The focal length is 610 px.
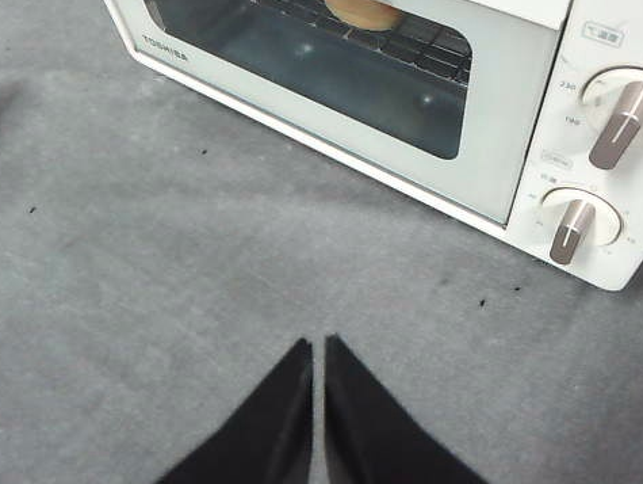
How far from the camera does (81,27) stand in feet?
1.701

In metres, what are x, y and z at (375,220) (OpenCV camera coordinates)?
(0.035, -0.014, 0.394)

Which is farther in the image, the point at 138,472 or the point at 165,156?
the point at 165,156

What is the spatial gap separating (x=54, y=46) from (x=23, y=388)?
29.6 centimetres

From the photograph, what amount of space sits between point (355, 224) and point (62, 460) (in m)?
0.214

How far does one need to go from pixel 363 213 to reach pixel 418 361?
103 millimetres

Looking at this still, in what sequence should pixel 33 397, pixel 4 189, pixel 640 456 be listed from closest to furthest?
1. pixel 640 456
2. pixel 33 397
3. pixel 4 189

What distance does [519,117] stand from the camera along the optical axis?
270 millimetres

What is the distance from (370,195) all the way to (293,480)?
0.320m

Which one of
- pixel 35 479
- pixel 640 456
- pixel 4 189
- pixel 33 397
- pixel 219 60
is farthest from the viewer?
pixel 4 189

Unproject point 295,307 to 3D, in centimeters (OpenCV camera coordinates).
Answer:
(-1.6, 3.9, 36.9)

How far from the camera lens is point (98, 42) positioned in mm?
507

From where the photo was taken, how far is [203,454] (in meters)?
0.081

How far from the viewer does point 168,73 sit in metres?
0.457

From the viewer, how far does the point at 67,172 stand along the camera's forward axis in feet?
1.441

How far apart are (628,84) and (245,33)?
0.249 metres

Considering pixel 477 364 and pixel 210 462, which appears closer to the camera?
pixel 210 462

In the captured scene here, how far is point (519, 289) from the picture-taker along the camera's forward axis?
0.361 metres

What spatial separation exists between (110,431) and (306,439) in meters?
0.270

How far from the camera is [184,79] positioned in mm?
449

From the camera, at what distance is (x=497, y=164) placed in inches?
11.99

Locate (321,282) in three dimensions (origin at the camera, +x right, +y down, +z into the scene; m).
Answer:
(0.000, 0.025, 0.376)

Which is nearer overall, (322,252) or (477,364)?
(477,364)
